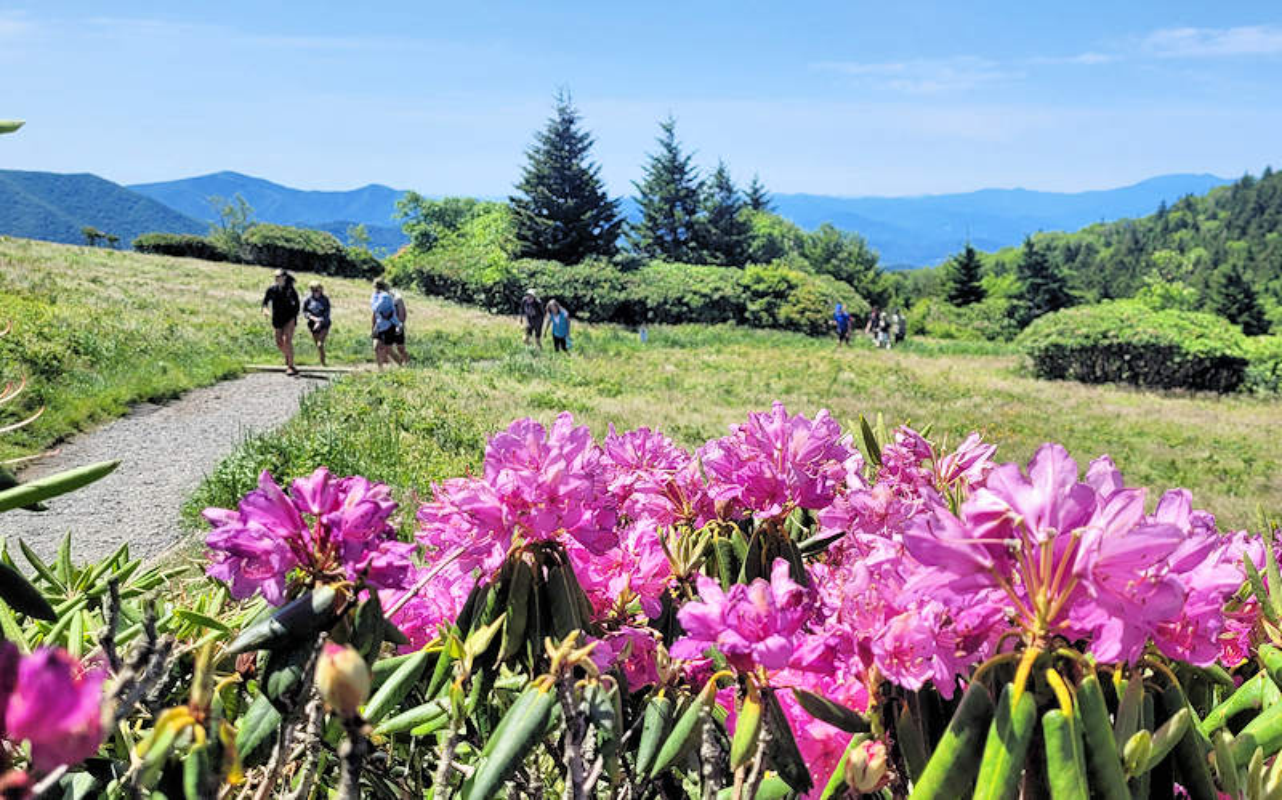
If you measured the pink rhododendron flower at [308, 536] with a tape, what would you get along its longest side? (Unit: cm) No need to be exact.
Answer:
~14 centimeters
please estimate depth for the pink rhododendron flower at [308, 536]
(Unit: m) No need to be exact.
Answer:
~0.81 meters
